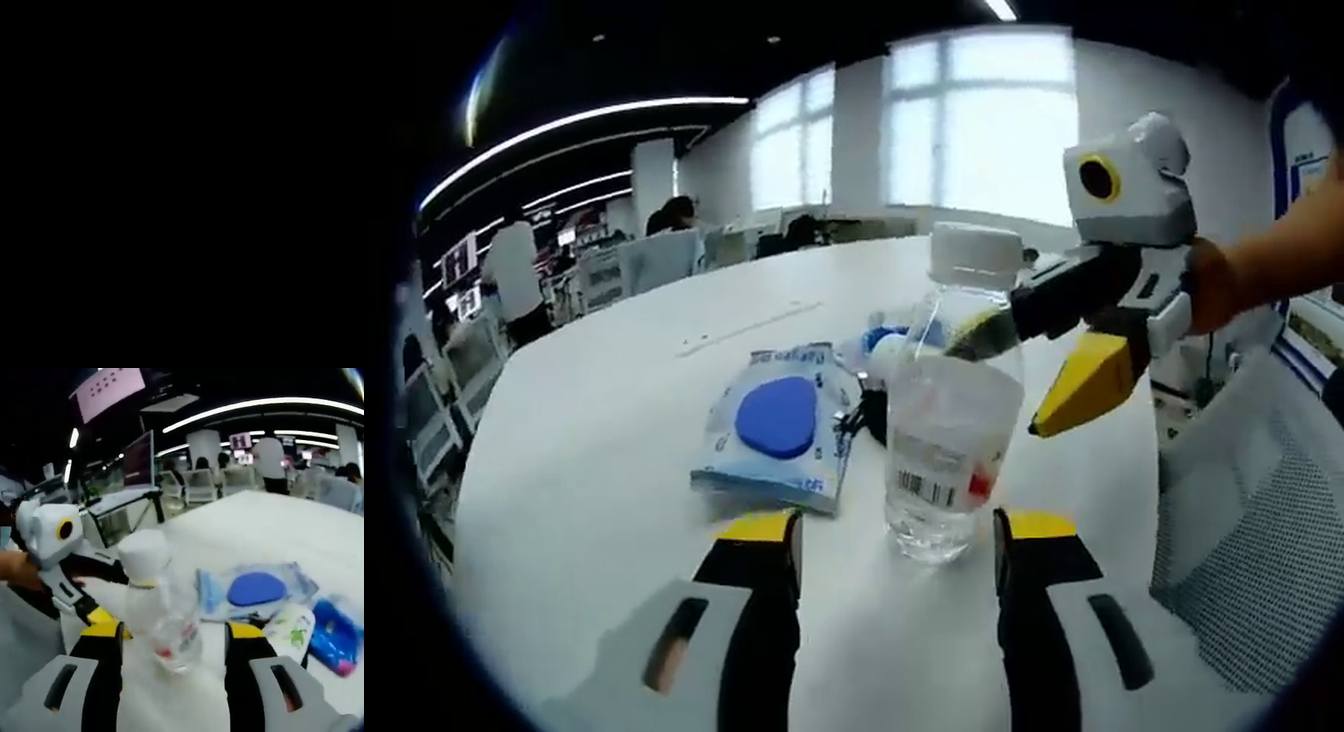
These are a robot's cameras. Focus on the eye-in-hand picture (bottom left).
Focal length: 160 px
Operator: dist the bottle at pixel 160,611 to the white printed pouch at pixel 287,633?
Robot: 12.4 cm.
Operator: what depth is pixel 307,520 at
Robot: 47.8 cm.
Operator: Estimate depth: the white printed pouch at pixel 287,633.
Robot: 11.4 cm.
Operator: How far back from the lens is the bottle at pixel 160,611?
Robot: 10.0 cm.
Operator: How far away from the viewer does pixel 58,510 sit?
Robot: 13.9 cm.
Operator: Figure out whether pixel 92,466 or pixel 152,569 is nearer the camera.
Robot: Pixel 152,569.
